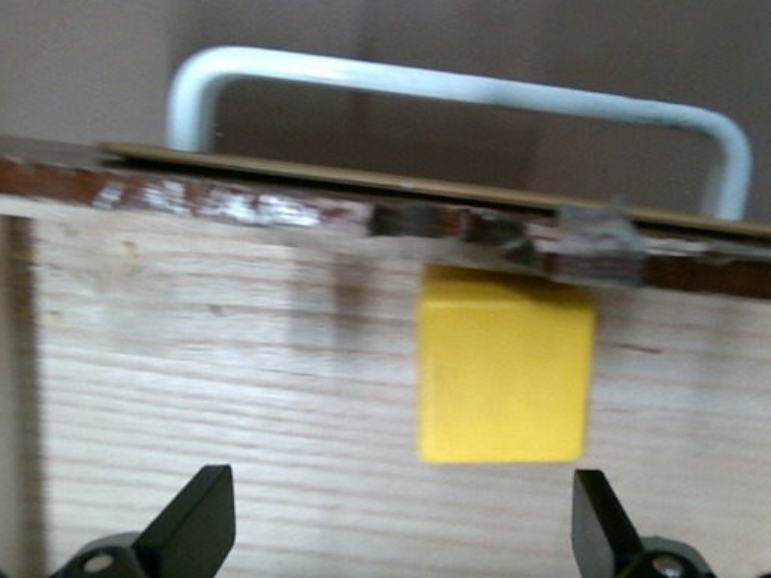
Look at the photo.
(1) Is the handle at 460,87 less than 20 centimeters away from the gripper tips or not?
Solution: yes
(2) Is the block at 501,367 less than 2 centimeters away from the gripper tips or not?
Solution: no
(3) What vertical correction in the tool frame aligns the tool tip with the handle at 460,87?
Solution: up 11.1 centimeters
